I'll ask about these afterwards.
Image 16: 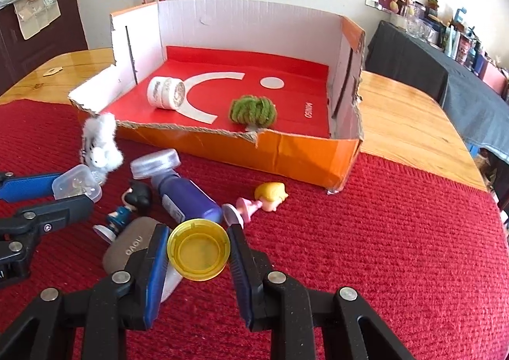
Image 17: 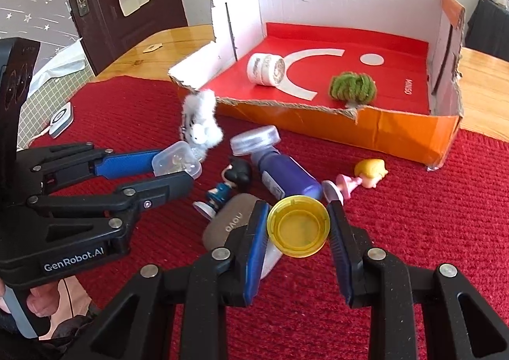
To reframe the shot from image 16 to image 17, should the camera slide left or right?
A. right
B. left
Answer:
B.
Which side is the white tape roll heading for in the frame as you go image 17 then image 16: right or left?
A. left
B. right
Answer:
A.
